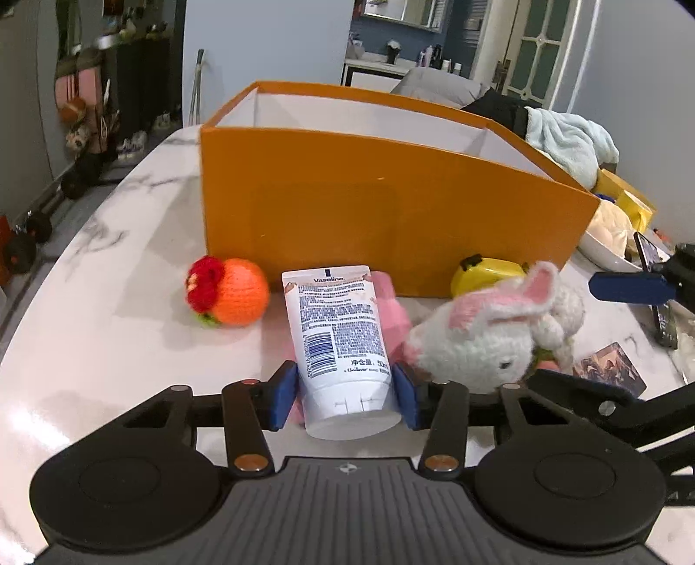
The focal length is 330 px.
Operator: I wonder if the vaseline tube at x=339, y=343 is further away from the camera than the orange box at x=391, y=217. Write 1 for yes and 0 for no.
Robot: 0
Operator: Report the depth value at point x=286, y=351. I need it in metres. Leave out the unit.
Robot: 0.197
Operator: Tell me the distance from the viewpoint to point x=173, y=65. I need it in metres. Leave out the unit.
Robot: 2.430
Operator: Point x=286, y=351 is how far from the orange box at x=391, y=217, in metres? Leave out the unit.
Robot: 0.105
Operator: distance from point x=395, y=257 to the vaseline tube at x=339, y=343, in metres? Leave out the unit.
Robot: 0.094
